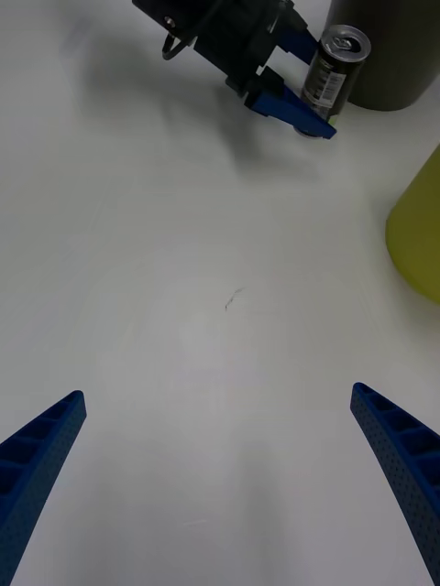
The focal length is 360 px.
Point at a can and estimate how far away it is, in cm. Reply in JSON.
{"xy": [335, 64], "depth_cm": 34.2}
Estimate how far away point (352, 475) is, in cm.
29.4
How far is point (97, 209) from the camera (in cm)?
35.4
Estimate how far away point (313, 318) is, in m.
0.341
